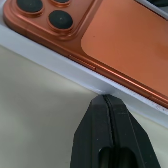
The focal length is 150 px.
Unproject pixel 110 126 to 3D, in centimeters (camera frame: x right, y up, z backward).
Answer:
(1.1, -1.7, -6.2)

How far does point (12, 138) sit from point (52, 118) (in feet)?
0.073

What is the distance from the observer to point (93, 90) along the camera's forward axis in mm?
98

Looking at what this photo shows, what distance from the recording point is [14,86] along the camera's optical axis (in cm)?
9.0

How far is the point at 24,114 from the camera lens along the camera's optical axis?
0.085 metres

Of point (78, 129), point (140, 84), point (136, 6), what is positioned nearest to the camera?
point (78, 129)

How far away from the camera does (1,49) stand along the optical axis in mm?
93

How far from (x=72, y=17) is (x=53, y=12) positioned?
0.036 ft

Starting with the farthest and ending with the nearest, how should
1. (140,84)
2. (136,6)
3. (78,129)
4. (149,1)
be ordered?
(149,1) > (136,6) > (140,84) > (78,129)

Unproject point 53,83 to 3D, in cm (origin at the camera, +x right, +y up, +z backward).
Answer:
(-1.8, 0.1, -9.4)

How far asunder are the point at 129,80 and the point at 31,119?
58 millimetres

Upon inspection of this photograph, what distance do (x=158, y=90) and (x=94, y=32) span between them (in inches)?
1.96

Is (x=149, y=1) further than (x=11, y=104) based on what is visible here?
Yes

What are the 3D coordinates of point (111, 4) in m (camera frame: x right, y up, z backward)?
(0.019, 0.056, -0.107)

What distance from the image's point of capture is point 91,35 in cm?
8.9

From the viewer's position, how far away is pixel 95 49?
86 millimetres

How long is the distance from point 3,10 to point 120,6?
0.076 meters

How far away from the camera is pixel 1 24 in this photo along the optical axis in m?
0.082

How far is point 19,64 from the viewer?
9.3 centimetres

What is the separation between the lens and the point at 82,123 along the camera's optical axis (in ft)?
0.218

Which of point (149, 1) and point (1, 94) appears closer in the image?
point (1, 94)

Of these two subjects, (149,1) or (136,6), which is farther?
(149,1)

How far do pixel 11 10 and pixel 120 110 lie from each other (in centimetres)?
7.3
